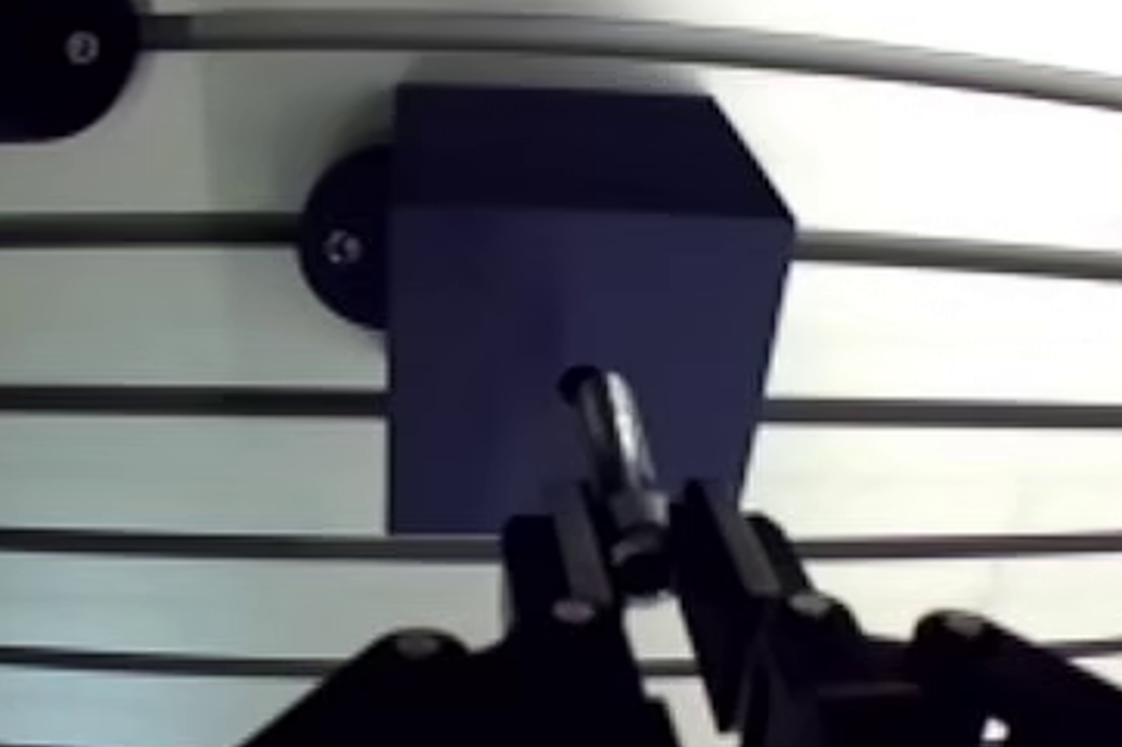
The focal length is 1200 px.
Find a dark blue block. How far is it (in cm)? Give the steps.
Pixel: (590, 218)
Edge pixels: (392, 309), (776, 309)
Size in pixels = 776 − 392 = 384 px
Actual size ≈ 7.2 cm
Distance = focal length × actual size ÷ size in pixels = 1200 × 7.2 ÷ 384 = 22.5 cm
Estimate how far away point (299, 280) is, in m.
0.292
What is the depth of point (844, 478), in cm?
33.0
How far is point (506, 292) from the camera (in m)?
0.215
